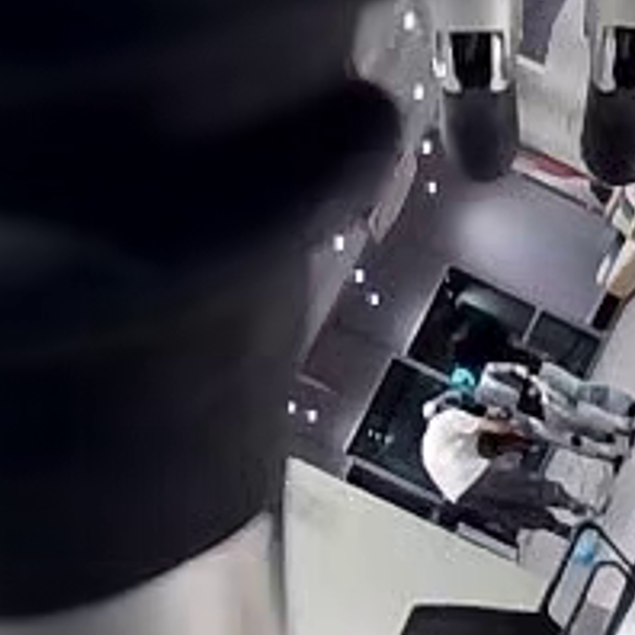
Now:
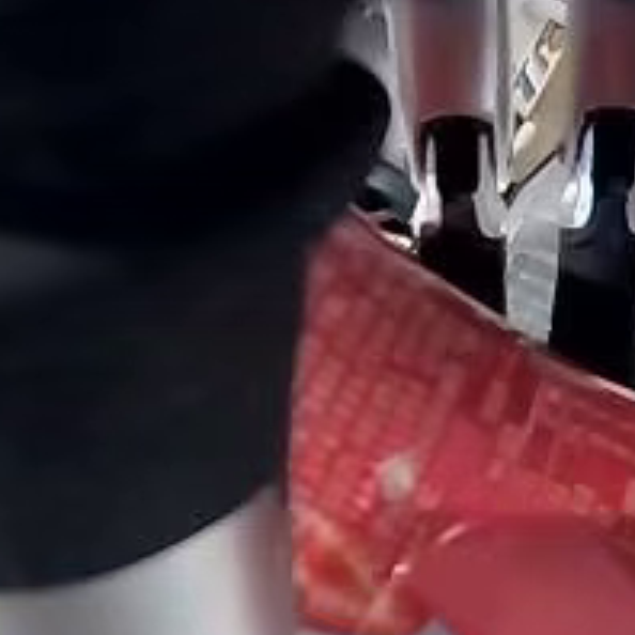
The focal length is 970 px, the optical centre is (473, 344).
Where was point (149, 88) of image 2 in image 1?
on the gripper
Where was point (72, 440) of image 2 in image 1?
on the gripper
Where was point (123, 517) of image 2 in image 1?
on the gripper
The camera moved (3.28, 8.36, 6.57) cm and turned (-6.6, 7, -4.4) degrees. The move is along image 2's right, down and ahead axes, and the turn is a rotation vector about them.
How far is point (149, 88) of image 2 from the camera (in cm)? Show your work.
Same point in image 1: it moves with the camera, so can't triangulate
Depth ≈ 5.1 cm
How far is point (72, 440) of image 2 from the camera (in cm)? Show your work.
Same point in image 1: it moves with the camera, so can't triangulate
Depth ≈ 6.0 cm
